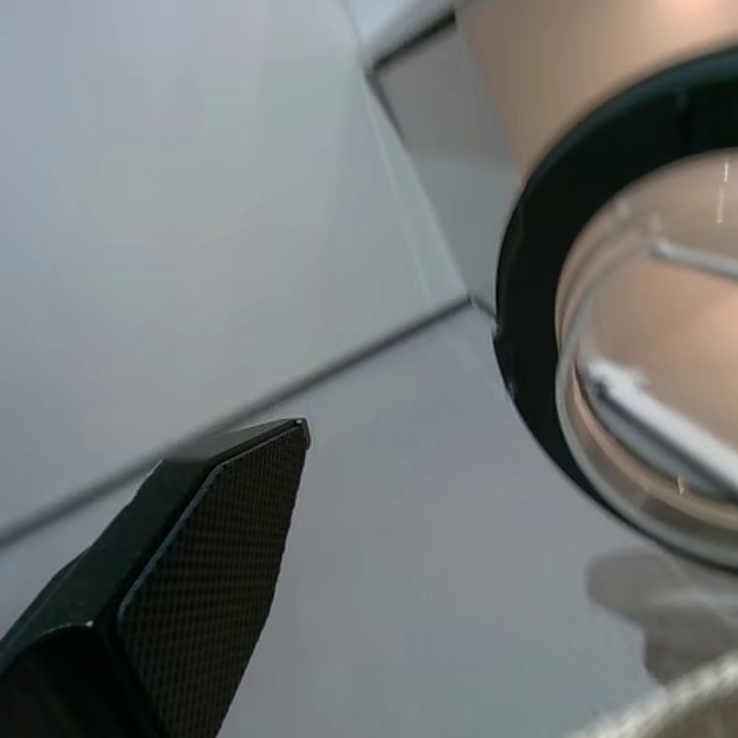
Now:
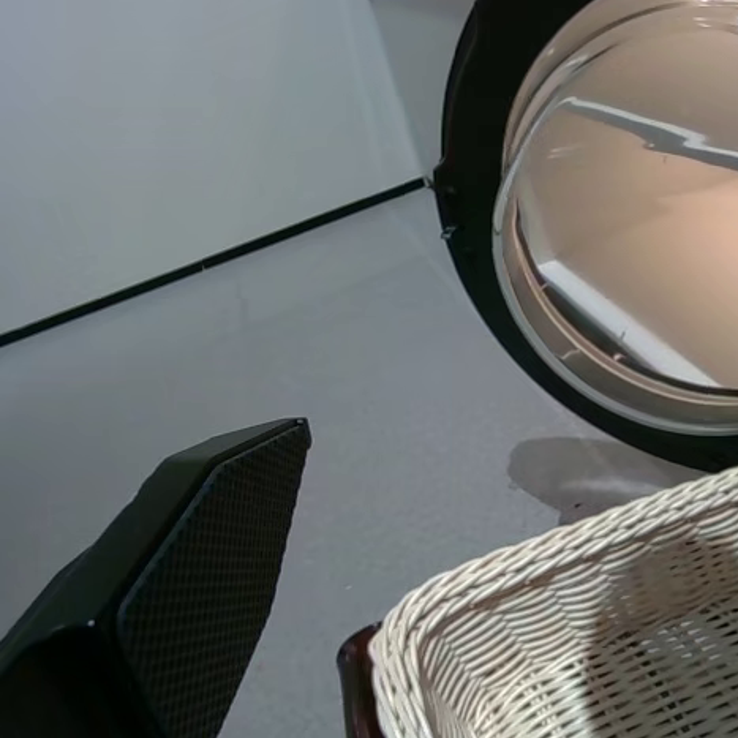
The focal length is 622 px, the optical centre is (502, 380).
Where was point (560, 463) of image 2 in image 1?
[638, 578]
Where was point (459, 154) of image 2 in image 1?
[514, 320]
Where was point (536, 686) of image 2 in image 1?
out of view
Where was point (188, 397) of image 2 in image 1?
hidden
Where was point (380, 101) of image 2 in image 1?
[425, 236]
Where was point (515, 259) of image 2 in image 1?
[577, 412]
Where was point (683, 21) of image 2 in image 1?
[705, 206]
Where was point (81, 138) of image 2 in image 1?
[165, 303]
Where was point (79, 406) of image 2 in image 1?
hidden
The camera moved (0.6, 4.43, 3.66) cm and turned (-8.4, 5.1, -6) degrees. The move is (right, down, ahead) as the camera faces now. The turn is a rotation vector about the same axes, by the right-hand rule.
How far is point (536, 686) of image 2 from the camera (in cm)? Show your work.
In image 1: out of view, so can't triangulate
Depth: about 27.2 cm
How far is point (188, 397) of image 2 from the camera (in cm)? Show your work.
In image 1: hidden, so can't triangulate
Depth: about 122.2 cm
